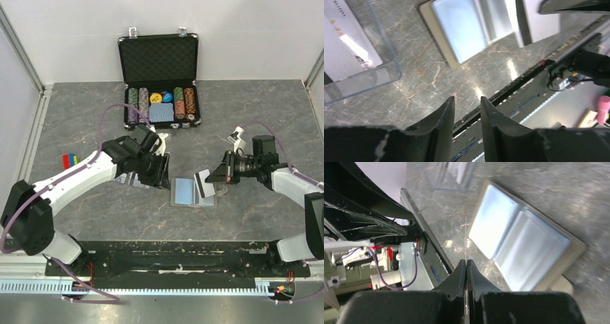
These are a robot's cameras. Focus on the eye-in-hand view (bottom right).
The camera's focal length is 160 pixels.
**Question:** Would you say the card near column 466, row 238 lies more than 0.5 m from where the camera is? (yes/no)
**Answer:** no

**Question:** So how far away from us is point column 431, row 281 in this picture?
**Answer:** 51.0 cm

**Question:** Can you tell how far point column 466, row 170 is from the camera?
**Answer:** 29.1 cm

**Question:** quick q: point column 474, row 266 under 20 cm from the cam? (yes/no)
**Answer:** yes

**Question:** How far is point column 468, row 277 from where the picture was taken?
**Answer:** 10.1 cm

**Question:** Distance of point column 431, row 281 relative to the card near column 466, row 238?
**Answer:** 25.8 cm

